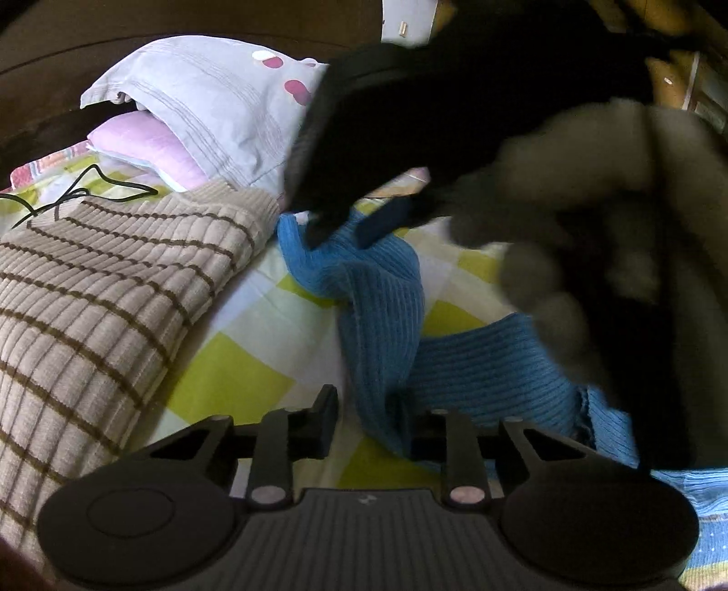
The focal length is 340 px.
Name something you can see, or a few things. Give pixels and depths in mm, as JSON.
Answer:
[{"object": "grey dotted pillow", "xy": [219, 100], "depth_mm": 251}, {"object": "checked bed sheet", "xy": [255, 328], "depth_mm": 194}, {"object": "blue ribbed knit garment", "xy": [387, 296], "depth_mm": 174}]

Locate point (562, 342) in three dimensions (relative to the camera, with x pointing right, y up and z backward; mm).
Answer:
(56, -8, -86)

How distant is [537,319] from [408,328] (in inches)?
3.33

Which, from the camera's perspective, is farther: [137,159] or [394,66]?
[137,159]

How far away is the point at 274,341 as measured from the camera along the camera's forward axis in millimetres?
190

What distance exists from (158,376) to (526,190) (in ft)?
0.551

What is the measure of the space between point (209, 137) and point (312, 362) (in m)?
0.227

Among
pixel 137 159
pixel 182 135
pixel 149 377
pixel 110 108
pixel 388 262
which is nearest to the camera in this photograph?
pixel 149 377

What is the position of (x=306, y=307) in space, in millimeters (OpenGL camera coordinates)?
(-38, 5, -213)

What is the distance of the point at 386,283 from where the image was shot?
0.178m

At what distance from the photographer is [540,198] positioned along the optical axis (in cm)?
7.5

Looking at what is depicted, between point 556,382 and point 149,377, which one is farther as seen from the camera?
point 556,382

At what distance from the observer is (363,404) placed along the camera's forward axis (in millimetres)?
152

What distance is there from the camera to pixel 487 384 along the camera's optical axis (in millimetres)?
173

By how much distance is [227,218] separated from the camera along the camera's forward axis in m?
0.203

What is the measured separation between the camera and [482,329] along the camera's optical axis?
189 millimetres

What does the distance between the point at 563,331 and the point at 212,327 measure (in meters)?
0.178

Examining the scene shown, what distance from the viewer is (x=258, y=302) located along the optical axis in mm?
209
